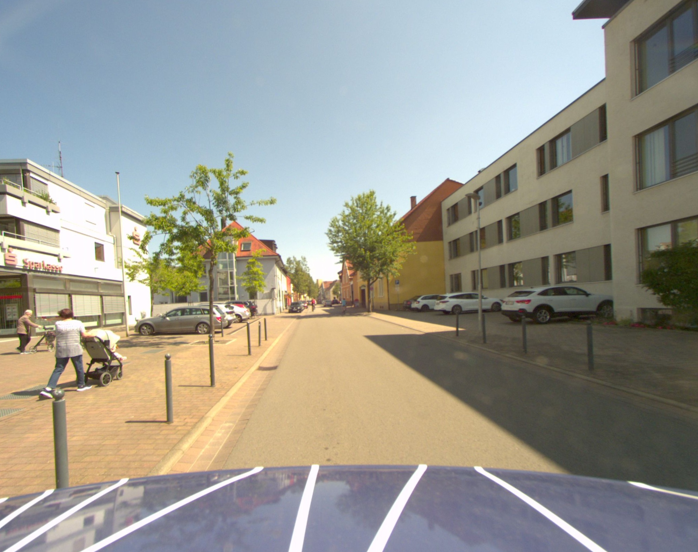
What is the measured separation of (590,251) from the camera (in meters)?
17.6

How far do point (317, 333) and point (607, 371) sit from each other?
11.0 m

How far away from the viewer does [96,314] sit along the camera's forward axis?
64.1 ft

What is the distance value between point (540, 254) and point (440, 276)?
44.4ft

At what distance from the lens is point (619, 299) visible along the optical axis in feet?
43.0

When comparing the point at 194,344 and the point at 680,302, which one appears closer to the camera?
the point at 680,302

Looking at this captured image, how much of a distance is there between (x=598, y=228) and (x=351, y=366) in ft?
52.0

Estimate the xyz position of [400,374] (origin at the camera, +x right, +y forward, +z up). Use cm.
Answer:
(106, 681, -212)

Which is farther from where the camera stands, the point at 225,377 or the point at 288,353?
the point at 288,353

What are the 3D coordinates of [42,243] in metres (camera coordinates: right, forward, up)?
(-17.40, 16.42, 1.85)

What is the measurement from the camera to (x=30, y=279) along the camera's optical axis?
14.6 meters

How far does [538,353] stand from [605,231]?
1157cm

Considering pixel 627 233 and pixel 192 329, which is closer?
pixel 627 233

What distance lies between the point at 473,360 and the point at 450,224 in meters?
27.1

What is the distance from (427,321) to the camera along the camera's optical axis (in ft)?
63.9

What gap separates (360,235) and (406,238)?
3938 millimetres

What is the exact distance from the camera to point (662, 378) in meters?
6.05

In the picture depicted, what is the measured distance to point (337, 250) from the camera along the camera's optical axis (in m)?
29.6

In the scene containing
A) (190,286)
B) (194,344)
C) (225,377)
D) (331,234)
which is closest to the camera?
(225,377)

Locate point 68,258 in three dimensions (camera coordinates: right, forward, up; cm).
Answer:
(-1684, 1749, 110)

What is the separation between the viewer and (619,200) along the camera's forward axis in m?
13.2

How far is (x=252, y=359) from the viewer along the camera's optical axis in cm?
912

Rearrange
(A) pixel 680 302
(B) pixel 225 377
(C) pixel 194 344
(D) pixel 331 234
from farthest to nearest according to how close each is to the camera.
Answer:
(D) pixel 331 234
(C) pixel 194 344
(A) pixel 680 302
(B) pixel 225 377
